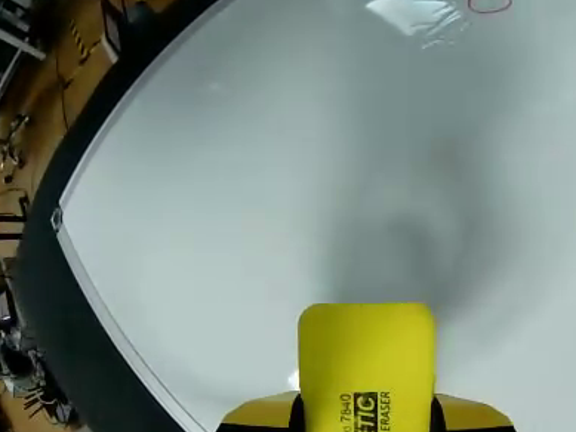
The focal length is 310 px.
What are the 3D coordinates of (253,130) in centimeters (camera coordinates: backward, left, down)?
(-19.0, 2.3, -5.3)

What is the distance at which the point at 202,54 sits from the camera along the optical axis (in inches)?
8.34

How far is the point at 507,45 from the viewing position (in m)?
0.151

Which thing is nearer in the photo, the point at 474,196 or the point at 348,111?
the point at 474,196

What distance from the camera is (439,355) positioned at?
146 millimetres

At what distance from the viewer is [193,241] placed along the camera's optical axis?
19.5 centimetres

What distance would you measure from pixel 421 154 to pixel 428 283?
72mm

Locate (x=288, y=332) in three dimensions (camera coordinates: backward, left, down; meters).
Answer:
(-0.172, 0.002, 0.066)

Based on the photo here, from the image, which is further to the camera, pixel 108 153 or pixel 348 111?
pixel 108 153

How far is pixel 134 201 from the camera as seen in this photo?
0.213m

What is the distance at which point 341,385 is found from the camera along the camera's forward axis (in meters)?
0.089

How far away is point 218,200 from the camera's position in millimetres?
192

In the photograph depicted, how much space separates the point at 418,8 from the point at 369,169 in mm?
129

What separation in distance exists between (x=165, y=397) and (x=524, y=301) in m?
0.255

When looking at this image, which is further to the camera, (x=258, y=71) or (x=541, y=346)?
(x=258, y=71)

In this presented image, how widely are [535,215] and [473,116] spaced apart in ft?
0.229

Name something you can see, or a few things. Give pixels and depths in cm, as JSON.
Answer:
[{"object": "yellow eraser", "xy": [363, 419], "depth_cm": 8.3}]

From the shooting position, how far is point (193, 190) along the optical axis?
0.650 feet
